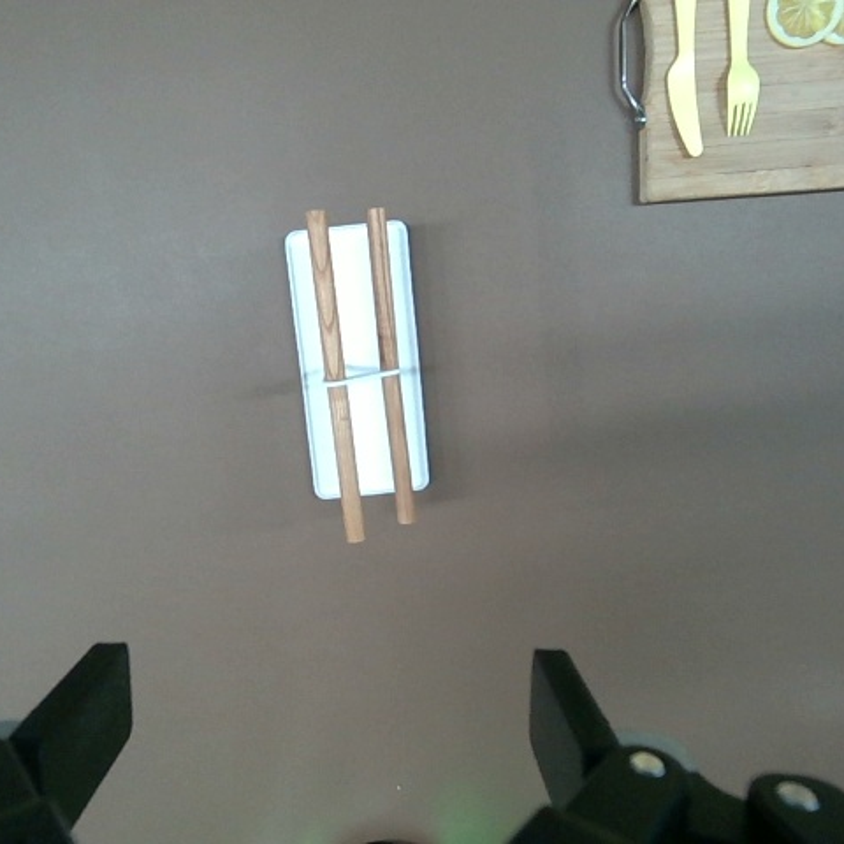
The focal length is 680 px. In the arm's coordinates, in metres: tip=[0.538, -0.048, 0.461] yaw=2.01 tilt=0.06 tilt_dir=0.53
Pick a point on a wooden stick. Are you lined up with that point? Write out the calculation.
Wooden stick: pixel (317, 218)
Going straight down, the gripper lands at: (359, 431)
Gap right in the image ≈ -0.025 m
Gap up in the image ≈ 0.160 m
Image right, in the arm's axes = (cos(yaw), sin(yaw)) = (cos(2.01), sin(2.01)) = (-0.425, 0.905)
Image up, in the arm's axes = (-sin(yaw), cos(yaw)) = (-0.905, -0.425)
Move = gap right × image right + gap up × image up = -0.025 × (-0.425, 0.905) + 0.160 × (-0.905, -0.425) = (-0.134, -0.091) m
New position = tip + move = (0.538, -0.048) + (-0.134, -0.091) = (0.404, -0.139) m
Distance to move = √((-0.134)² + (-0.091)²) = 0.162 m
Lined up (within 0.02 m)? 0.162 ≥ 0.02, so no
